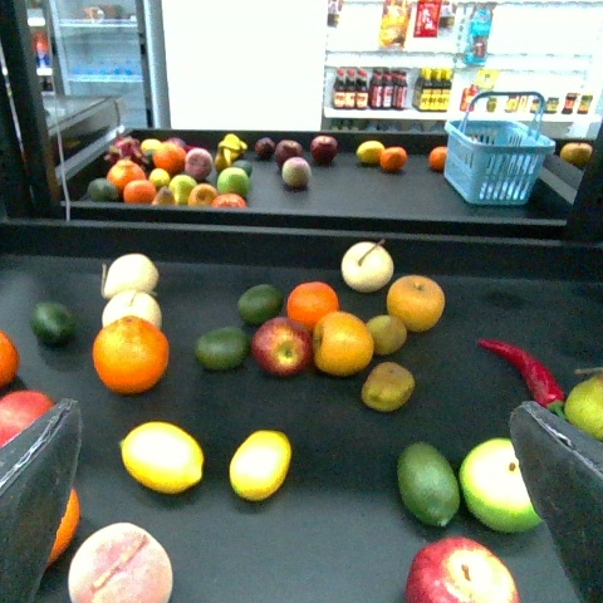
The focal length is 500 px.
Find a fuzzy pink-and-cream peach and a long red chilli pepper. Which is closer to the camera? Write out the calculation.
Fuzzy pink-and-cream peach: pixel (119, 567), depth ≈ 38.3 cm
Long red chilli pepper: pixel (521, 367), depth ≈ 69.3 cm
Comparison: 38.3 < 69.3
Closer to the camera: fuzzy pink-and-cream peach
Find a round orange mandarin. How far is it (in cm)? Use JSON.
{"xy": [132, 356], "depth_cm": 62.3}
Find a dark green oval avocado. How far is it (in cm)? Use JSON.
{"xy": [427, 483], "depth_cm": 48.6}
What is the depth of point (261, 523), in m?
0.501
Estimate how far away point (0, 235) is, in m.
1.005
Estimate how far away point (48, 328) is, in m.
0.734
